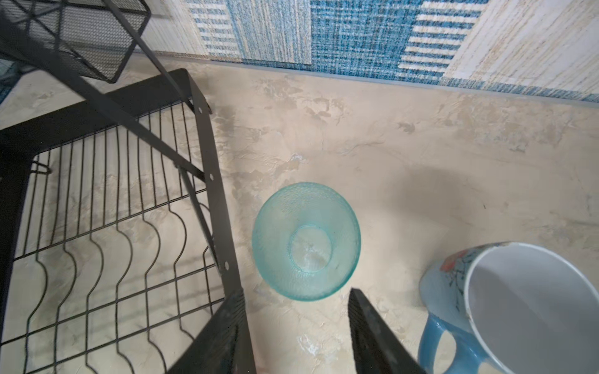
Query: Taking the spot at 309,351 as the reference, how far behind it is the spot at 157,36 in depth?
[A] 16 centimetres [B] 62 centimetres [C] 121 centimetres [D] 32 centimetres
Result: [A] 16 centimetres
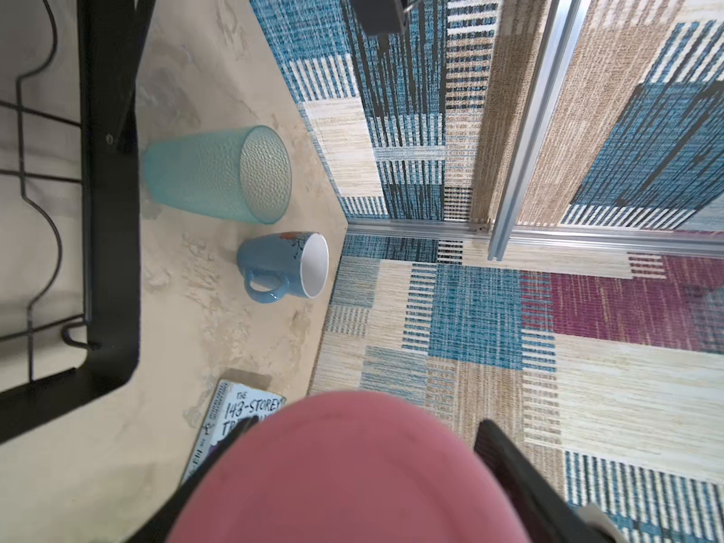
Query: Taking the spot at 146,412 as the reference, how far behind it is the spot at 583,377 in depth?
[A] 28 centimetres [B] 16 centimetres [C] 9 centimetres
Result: [A] 28 centimetres
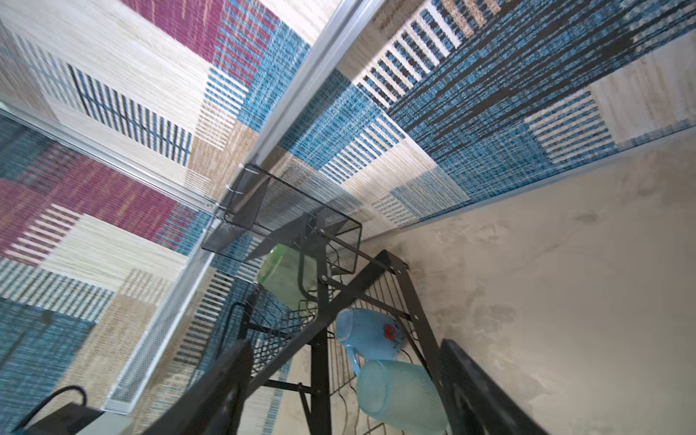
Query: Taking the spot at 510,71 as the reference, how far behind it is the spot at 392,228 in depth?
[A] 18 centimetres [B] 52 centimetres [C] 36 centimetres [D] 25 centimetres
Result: [C] 36 centimetres
